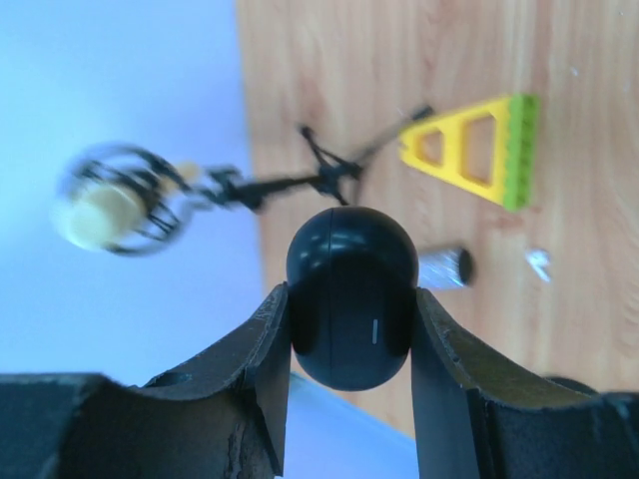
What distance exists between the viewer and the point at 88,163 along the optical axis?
0.386 m

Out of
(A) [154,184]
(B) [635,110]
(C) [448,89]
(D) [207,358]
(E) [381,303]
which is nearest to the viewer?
(D) [207,358]

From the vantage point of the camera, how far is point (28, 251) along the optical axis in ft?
1.701

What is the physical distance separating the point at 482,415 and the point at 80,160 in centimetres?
57.7

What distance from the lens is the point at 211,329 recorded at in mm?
696

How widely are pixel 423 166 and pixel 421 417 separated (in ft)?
1.166

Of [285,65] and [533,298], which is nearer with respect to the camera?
[533,298]

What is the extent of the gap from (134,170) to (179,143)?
24.5 cm

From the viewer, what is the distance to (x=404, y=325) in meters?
0.125

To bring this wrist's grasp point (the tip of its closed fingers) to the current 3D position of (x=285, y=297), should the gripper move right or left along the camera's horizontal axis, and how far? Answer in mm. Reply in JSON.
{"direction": "left", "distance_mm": 22}

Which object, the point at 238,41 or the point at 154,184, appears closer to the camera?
the point at 154,184

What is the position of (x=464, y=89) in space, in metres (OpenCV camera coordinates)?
(0.137, -0.141, 0.395)

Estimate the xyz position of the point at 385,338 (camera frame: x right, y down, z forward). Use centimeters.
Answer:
(2.0, 2.9, 12.4)

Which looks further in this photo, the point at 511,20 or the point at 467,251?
the point at 467,251

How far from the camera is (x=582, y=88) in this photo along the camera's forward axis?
0.322 metres

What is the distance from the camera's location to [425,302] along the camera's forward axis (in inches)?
4.72

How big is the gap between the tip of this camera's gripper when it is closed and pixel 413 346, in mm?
33

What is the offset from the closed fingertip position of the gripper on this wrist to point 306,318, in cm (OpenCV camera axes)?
(-1.6, 0.5, -2.1)

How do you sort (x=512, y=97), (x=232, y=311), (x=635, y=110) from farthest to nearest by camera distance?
1. (x=232, y=311)
2. (x=512, y=97)
3. (x=635, y=110)

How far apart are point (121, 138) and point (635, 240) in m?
0.565

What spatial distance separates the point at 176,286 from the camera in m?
0.647

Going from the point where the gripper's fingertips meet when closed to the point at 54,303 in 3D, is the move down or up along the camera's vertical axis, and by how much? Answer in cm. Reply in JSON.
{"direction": "down", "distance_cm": 5.9}

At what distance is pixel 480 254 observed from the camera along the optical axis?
0.426 metres

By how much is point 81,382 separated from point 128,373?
2.159ft

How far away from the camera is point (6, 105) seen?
481 mm

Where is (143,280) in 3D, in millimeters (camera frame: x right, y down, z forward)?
(-239, 57, 612)

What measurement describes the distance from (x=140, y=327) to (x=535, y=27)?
0.590m
